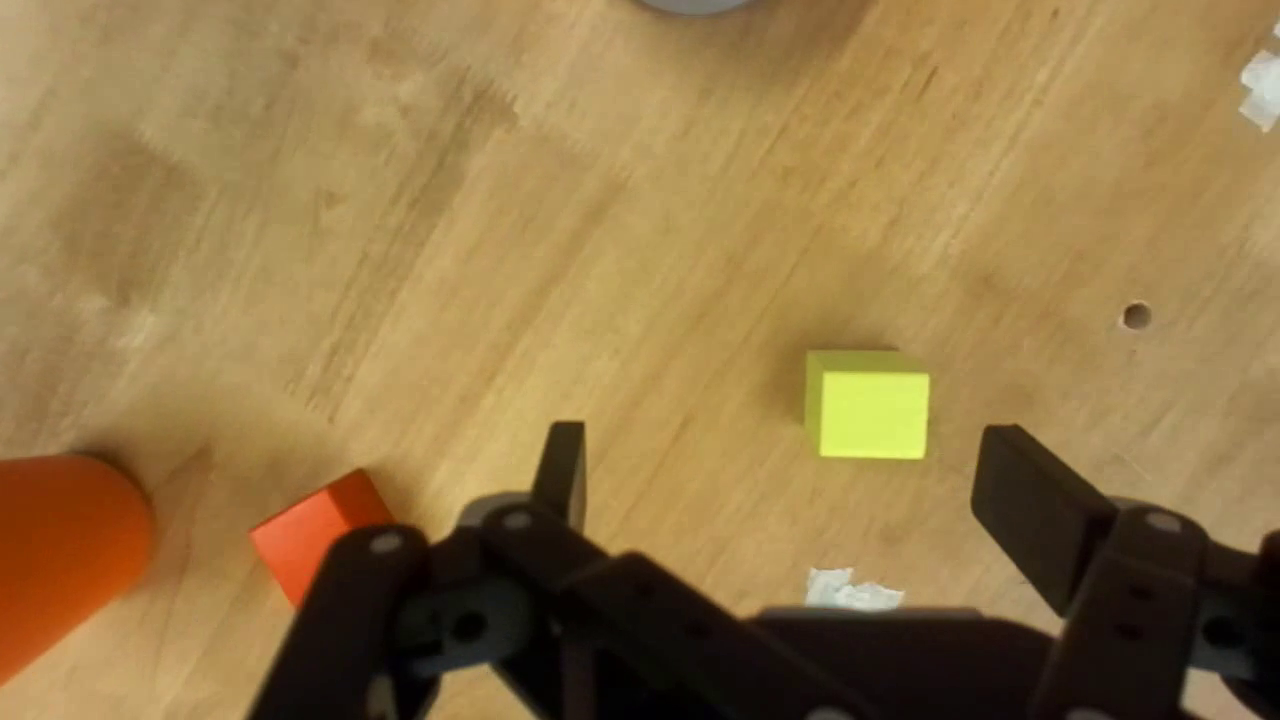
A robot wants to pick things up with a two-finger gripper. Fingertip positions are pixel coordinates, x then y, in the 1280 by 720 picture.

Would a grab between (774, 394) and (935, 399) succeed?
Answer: Yes

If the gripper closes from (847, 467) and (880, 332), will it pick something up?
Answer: Yes

